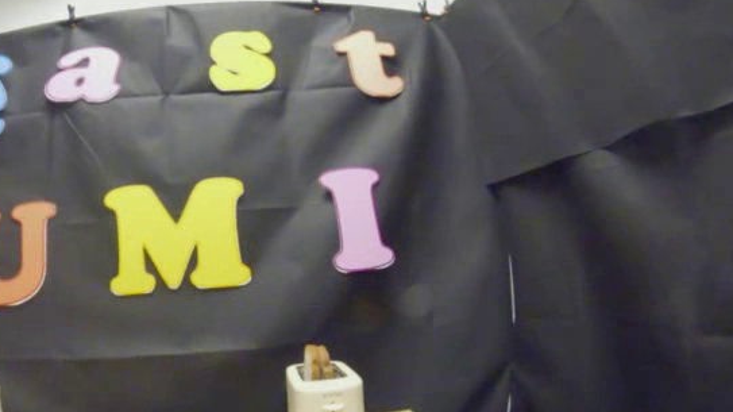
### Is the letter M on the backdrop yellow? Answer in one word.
Yes

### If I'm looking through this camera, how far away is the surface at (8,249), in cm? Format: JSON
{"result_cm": 81.2}

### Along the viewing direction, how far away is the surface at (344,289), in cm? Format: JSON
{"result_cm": 108.3}

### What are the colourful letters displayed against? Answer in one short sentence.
They are displayed against a black, creased sheet hung up as a backdrop.

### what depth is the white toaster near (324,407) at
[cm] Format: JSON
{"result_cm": 65.5}

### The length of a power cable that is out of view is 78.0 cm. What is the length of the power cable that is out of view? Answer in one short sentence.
The power cable is 78.0 cm long.

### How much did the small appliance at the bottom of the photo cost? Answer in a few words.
Can't tell from the photo.

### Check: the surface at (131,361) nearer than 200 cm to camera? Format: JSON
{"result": true}

